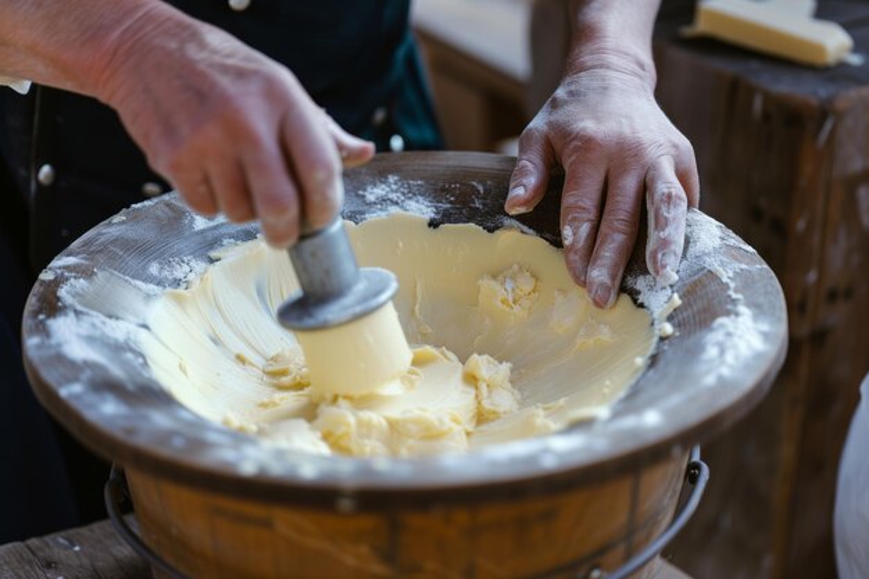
1. Estimate depth: the metal tamper located at 343,315. (in centimetres) Leave out the unit.
95.8
2. How long do you think the bowl rim located at 389,475 is, in centimetres? Leave out the unit.
40.2
3. What would you say the width of the metal tamper located at 343,315 is, in centimetres? Leave out the unit.
6.8
4. How far does the bowl rim located at 389,475 sit from the metal tamper located at 343,315, in centimetres? Leave out the unit.
16.4
